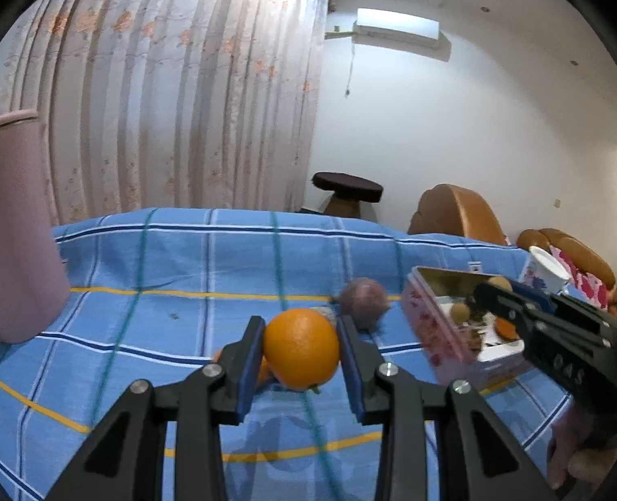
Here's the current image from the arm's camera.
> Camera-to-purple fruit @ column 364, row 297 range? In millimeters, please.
Along the camera's viewing axis, the purple fruit @ column 364, row 297 is 220 mm out.
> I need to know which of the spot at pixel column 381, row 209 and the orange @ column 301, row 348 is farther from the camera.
Between the spot at pixel column 381, row 209 and the orange @ column 301, row 348, the greater distance from the camera belongs to the spot at pixel column 381, row 209.
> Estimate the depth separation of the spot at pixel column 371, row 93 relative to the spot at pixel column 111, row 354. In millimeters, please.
The depth of the spot at pixel column 371, row 93 exceeds that of the spot at pixel column 111, row 354 by 1888 mm.
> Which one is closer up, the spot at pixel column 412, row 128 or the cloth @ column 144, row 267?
From the camera's viewpoint, the closer of the spot at pixel column 412, row 128 and the cloth @ column 144, row 267 is the cloth @ column 144, row 267.
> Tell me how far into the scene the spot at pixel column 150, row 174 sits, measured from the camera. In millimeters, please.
Measured from the camera, the spot at pixel column 150, row 174 is 891 mm away.
